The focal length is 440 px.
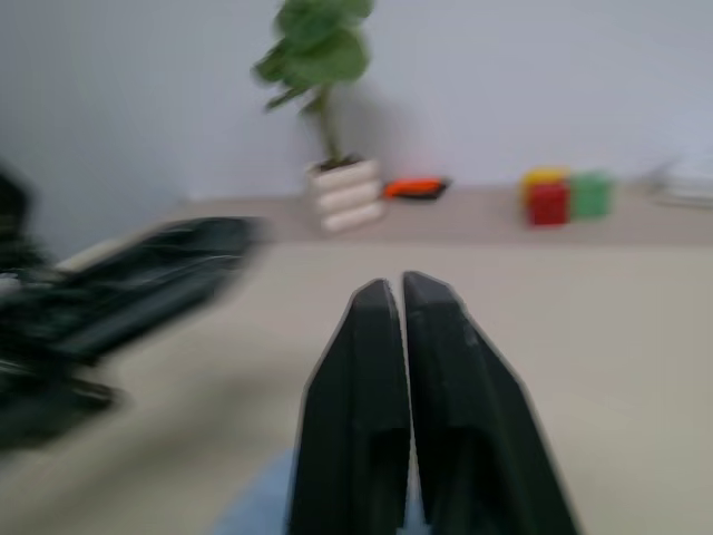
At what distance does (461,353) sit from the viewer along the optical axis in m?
0.066

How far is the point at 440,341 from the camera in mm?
69

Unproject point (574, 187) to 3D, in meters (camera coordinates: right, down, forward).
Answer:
(0.231, -0.083, 0.458)

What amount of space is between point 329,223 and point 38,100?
27.94 inches

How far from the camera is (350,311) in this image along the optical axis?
0.080 meters

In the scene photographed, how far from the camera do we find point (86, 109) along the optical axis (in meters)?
0.836

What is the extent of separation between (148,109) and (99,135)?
0.134m

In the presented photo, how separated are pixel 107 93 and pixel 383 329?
932mm

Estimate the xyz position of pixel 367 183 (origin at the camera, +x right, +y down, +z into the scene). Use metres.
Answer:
(0.019, -0.108, 0.571)

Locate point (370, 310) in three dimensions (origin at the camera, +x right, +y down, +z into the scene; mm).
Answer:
(3, 7, 76)

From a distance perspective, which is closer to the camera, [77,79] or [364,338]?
[364,338]

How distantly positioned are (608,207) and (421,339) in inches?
18.29

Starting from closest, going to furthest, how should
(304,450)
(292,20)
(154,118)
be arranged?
(304,450) < (292,20) < (154,118)

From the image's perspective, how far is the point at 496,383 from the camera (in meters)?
0.067

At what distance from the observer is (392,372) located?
6.4 centimetres

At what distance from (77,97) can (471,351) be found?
0.995 m

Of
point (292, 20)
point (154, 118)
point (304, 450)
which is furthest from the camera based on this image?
point (154, 118)

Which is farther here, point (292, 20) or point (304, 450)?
point (292, 20)

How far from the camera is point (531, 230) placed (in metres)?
0.450

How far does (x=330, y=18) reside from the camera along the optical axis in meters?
0.467

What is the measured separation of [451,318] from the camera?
0.074 meters

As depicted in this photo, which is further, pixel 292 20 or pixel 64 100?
pixel 64 100

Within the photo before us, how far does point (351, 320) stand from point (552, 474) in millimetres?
37
